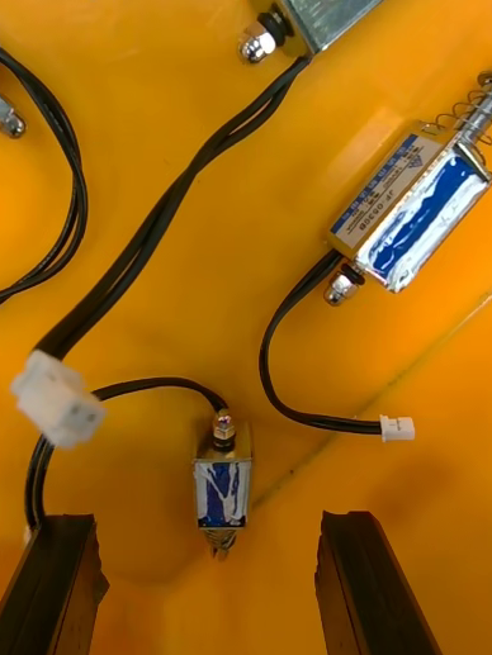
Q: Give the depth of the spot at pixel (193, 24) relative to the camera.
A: 8.2 cm.
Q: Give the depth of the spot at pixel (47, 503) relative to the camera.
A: 14.0 cm.
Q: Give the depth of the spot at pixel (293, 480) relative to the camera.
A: 15.6 cm.
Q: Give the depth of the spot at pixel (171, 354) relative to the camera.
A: 12.1 cm.
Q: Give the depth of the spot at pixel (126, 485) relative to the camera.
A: 14.4 cm.
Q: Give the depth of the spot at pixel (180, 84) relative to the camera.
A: 8.7 cm.
